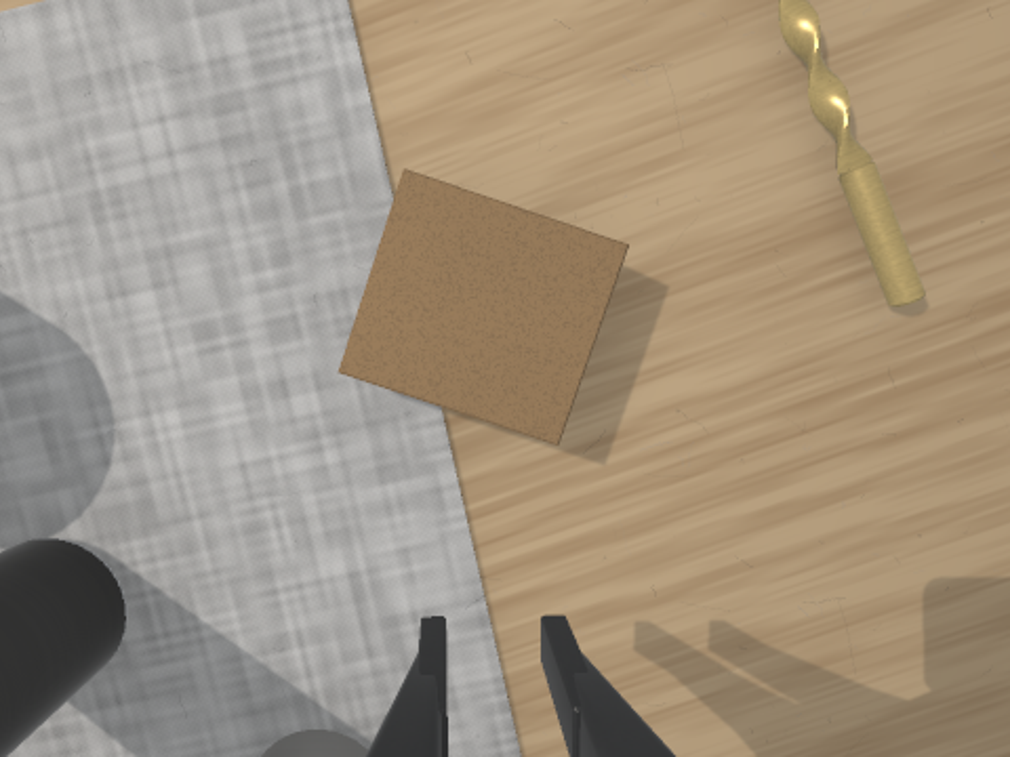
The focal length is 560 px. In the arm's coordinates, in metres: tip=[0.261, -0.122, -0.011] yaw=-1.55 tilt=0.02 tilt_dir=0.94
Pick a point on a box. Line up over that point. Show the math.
Box: at (482, 308)
Going straight down, the gripper lands at: (477, 515)
Offset right in the picture ≈ 0.001 m
Offset up in the picture ≈ 0.072 m
Picture right, in the arm's axes = (cos(yaw), sin(yaw)) = (cos(-1.55), sin(-1.55)) = (0.021, -1.000)
Picture up, in the arm's axes = (-sin(yaw), cos(yaw)) = (1.000, 0.021)
Move = offset right × picture right + offset up × picture up = 0.001 × (0.021, -1.000) + 0.072 × (1.000, 0.021) = (0.072, 0.001) m
Goal = tip + move = (0.261, -0.122) + (0.072, 0.001) = (0.333, -0.121) m
Distance to move = √(0.072² + 0.001²) = 0.072 m
Lined up to begin with (within 0.02 m)? 0.072 ≥ 0.02, so no
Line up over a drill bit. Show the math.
Drill bit: at (853, 160)
Going straight down, the gripper lands at: (477, 515)
Offset right in the picture ≈ 0.124 m
Offset up in the picture ≈ 0.120 m
Picture right, in the arm's axes = (cos(yaw), sin(yaw)) = (cos(-1.55), sin(-1.55)) = (0.021, -1.000)
Picture up, in the arm's axes = (-sin(yaw), cos(yaw)) = (1.000, 0.021)
Move = offset right × picture right + offset up × picture up = 0.124 × (0.021, -1.000) + 0.120 × (1.000, 0.021) = (0.123, -0.121) m
Goal = tip + move = (0.261, -0.122) + (0.123, -0.121) = (0.384, -0.243) m
Distance to move = √(0.123² + (-0.121)²) = 0.173 m
Lined up to begin with (within 0.02 m)? 0.173 ≥ 0.02, so no
